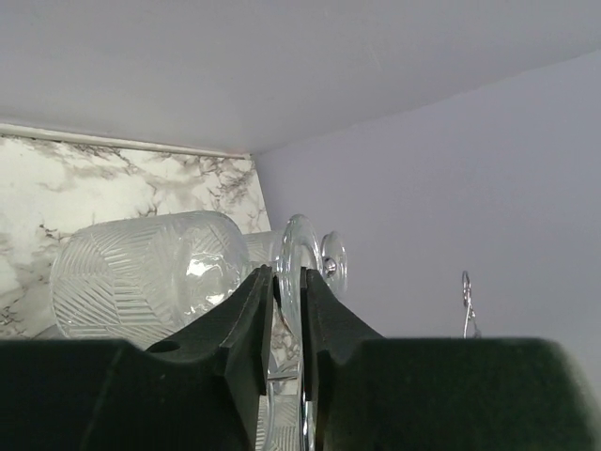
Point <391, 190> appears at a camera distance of 70.7 cm.
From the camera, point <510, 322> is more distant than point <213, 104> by 24.4 cm.
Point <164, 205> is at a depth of 47.9 cm.
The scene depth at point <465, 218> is 67.1 cm.
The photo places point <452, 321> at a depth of 70.4 cm.
